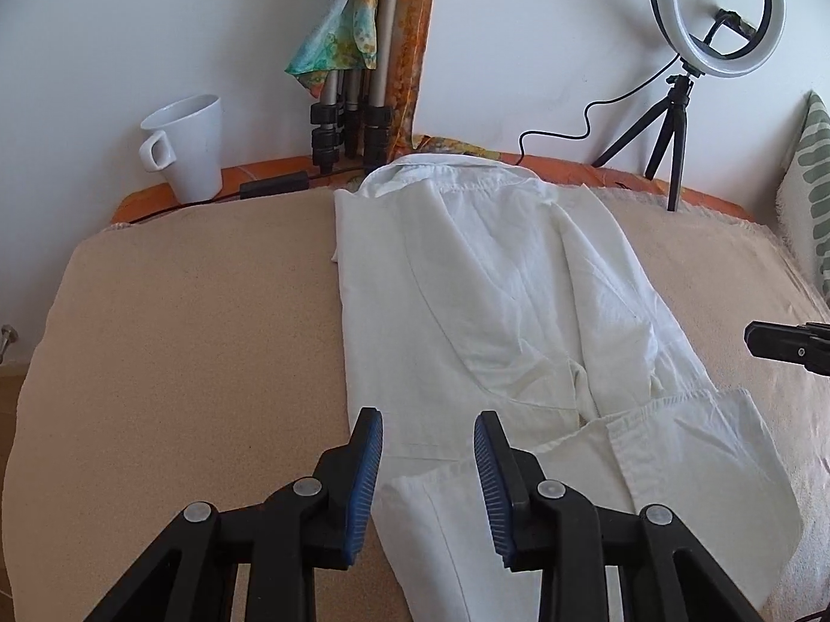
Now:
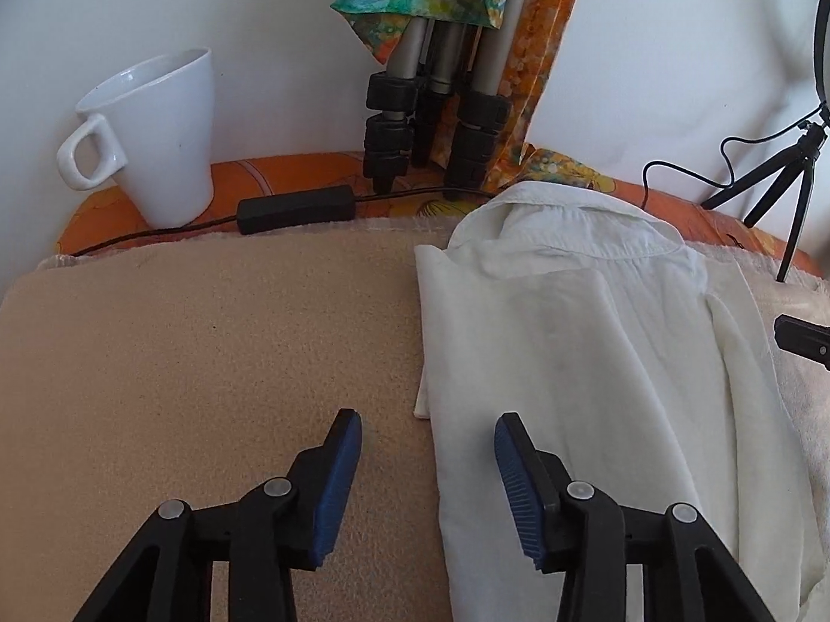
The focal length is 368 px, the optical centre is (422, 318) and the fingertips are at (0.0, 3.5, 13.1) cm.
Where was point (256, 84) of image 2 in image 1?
[246, 115]
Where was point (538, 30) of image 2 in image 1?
[407, 62]
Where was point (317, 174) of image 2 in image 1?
[285, 168]
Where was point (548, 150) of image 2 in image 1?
[440, 137]
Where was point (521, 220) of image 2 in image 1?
[403, 173]
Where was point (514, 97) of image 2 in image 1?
[399, 105]
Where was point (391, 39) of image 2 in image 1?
[319, 83]
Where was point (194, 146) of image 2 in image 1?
[213, 153]
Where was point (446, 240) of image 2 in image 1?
[357, 188]
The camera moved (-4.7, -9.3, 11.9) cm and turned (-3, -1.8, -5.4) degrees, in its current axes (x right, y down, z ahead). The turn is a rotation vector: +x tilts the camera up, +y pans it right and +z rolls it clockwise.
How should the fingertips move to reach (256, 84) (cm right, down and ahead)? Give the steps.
Same point in image 1: (246, 115)
Lens distortion: too large to triangulate
Depth by eye ≈ 18.4 cm
Right of the camera ≈ -10.7 cm
Down from the camera ≈ -15.1 cm
Offset = (right, down, depth) − fingertips = (-10.7, -15.1, 18.4) − (0.0, 3.5, 13.1) = (-10.7, -18.6, 5.3) cm
Between the fingers? no
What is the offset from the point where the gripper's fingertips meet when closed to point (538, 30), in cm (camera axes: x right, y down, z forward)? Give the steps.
Same point in image 1: (407, 62)
Lens distortion: too large to triangulate
Depth by eye ≈ 14.7 cm
Right of the camera ≈ 6.3 cm
Down from the camera ≈ -15.7 cm
Offset = (right, down, depth) − fingertips = (6.3, -15.7, 14.7) − (0.0, 3.5, 13.1) = (6.3, -19.2, 1.6) cm
Between the fingers? no
